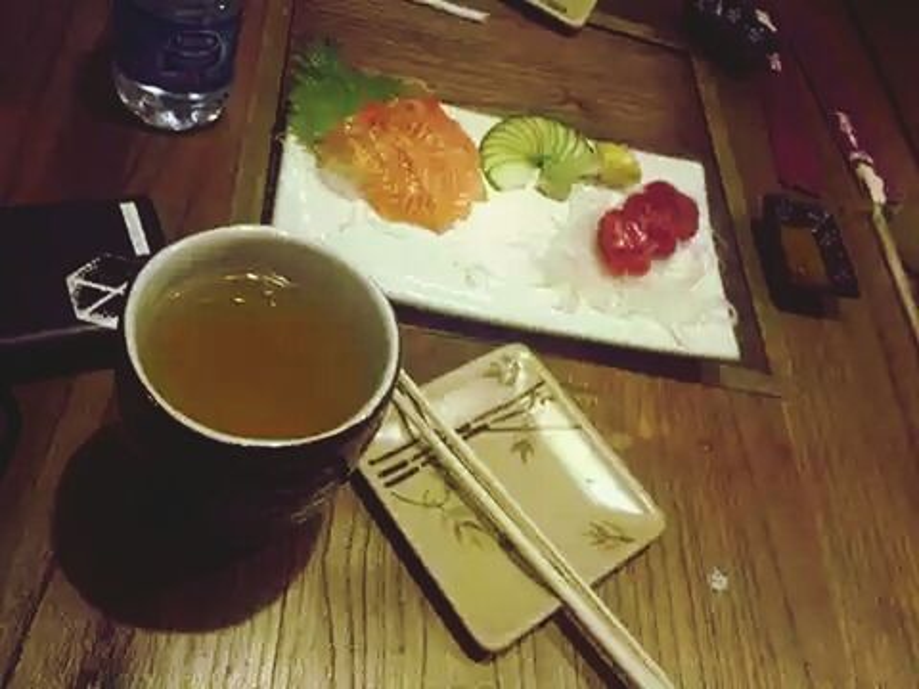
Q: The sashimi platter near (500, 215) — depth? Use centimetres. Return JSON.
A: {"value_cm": 89.3}
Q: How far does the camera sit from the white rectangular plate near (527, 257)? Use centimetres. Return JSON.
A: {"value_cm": 87.7}
